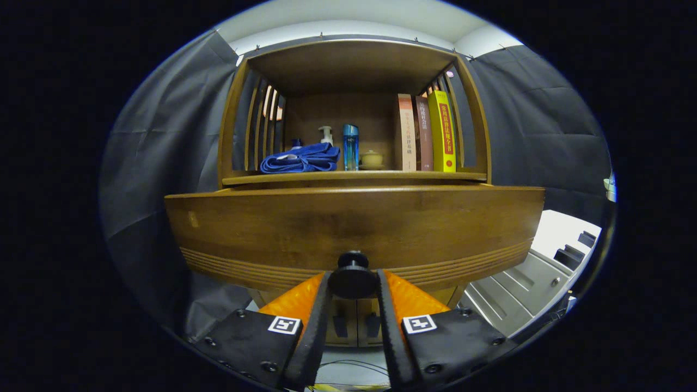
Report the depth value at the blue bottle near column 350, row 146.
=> Roughly 591 mm.
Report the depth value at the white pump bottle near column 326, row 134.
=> Roughly 603 mm.
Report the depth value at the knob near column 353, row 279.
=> Roughly 120 mm.
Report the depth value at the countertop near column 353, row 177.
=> Roughly 298 mm.
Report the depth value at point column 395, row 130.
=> Roughly 572 mm.
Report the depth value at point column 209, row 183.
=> Roughly 760 mm.
